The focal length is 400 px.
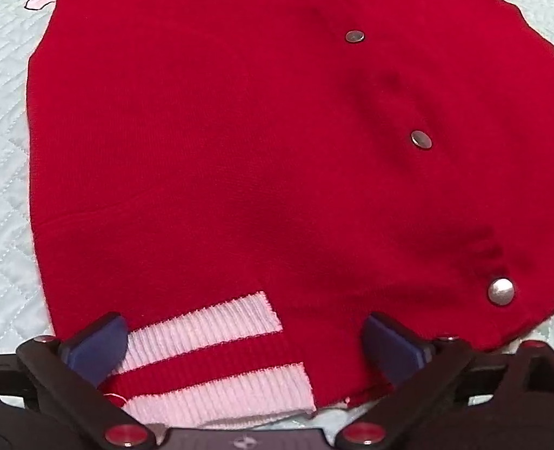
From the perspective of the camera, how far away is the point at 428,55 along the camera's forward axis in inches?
9.18

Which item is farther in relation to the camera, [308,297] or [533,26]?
[533,26]

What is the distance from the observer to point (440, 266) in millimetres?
158

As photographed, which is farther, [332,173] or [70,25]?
[70,25]

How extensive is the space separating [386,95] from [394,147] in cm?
3.7

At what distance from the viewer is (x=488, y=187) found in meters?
0.181

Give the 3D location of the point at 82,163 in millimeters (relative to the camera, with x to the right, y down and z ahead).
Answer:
(-88, -28, 167)

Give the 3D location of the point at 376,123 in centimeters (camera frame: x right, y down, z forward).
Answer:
(5.1, -5.1, 19.6)

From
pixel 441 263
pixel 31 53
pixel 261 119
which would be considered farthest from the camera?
pixel 31 53

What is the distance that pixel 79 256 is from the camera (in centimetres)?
14.4

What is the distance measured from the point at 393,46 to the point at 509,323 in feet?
0.588

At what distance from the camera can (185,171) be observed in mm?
172

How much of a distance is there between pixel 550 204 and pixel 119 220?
213 mm

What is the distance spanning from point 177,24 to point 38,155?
124 millimetres

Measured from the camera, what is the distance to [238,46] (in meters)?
0.219

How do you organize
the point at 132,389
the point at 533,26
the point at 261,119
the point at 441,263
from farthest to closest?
the point at 533,26 > the point at 261,119 > the point at 441,263 > the point at 132,389

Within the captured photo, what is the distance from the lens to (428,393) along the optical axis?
0.255ft

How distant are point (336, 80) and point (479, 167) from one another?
3.54 inches

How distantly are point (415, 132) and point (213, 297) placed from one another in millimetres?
130

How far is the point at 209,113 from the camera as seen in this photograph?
19.0 cm

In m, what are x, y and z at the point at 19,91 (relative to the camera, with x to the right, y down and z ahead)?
(-0.166, -0.088, 0.214)

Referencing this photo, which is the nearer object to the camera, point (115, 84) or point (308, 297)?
point (308, 297)

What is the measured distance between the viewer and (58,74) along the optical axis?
0.656 ft
